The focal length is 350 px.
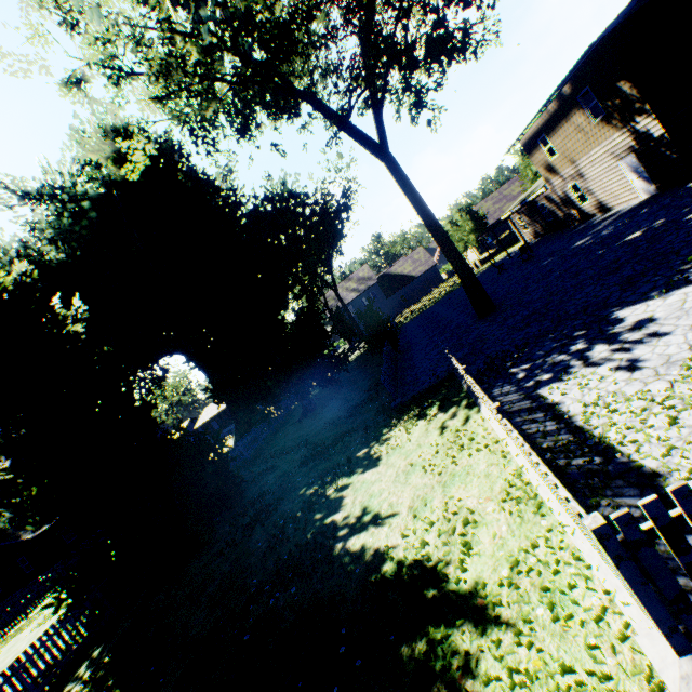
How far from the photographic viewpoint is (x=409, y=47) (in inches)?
556

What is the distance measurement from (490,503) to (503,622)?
180cm

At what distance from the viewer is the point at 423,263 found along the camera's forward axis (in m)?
61.8

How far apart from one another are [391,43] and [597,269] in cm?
1162

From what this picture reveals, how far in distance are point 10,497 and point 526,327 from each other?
69208mm

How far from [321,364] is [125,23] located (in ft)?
74.2

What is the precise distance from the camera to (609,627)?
2949 millimetres

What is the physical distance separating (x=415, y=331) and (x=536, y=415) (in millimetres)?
20955

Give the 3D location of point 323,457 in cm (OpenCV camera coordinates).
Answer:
(-80, 405, 1253)

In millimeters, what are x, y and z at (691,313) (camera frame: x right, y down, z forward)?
(6229, -595, 6238)

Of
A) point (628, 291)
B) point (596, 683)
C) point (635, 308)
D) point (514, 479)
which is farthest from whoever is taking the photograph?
point (628, 291)

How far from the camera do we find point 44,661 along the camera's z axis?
9.78 m

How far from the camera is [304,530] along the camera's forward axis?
8383mm

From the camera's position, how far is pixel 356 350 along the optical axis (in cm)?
4425

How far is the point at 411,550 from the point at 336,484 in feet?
14.8

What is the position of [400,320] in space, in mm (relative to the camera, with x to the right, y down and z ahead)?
(6766, -3149, 42875)

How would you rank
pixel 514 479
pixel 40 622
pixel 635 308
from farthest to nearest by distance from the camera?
pixel 40 622, pixel 635 308, pixel 514 479

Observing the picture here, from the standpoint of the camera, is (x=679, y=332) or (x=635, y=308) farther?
(x=635, y=308)

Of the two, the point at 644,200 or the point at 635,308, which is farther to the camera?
the point at 644,200

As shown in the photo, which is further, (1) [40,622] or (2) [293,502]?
(1) [40,622]

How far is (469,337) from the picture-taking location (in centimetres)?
1469

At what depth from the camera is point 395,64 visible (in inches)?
602

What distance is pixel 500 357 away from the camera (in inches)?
408
